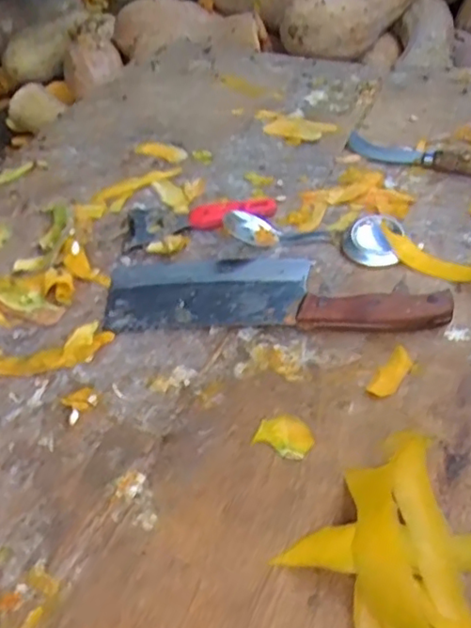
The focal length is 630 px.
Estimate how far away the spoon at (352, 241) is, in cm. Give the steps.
Edges: (225, 228), (403, 234)
Physical span across the line of sight ~ 16.5 cm
Span in the image = sqrt((403 - 225)**2 + (234 - 228)**2) = 178 px
Depth = focal length * physical span / span in the image = 630 * 16.5 / 178 = 58.4 cm
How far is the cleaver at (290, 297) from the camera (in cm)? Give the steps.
Edges: (108, 295), (452, 295)
Physical span across the line of sight ~ 29.6 cm
Span in the image = 452 - 108 = 344 px
Depth = focal length * physical span / span in the image = 630 * 29.6 / 344 = 54.2 cm
